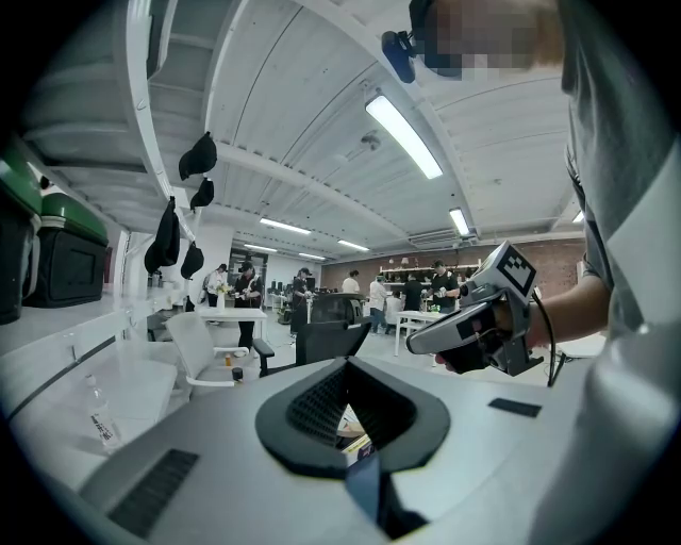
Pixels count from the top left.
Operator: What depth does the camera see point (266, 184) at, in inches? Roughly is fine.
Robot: Around 96 inches.
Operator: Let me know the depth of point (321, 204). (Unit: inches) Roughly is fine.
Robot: 121 inches from the camera.
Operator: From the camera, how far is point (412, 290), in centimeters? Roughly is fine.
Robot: Looks like 305 centimeters.
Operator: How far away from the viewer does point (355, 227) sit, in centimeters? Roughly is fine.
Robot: Roughly 401 centimeters.
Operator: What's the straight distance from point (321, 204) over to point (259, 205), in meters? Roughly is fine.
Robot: They're about 1.41 meters apart.
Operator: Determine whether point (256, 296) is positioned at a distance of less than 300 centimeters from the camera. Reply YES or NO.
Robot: YES.
